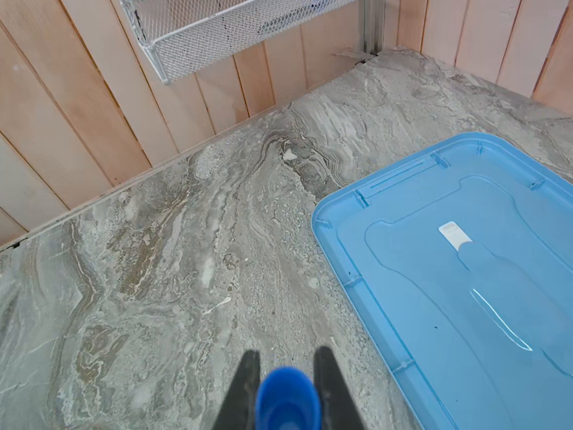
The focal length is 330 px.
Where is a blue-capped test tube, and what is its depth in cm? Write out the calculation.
Position in the image: (288, 412)
Opposite edges: (255, 419), (320, 419)
Apparent size = 320 - 255 = 65 px
Real size ≈ 1.3 cm
Distance from the camera = focal length · real size / apparent size = 330 · 1.3 / 65 = 6.6 cm
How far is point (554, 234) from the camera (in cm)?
30.9
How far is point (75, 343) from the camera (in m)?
0.325
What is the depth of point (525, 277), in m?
0.287
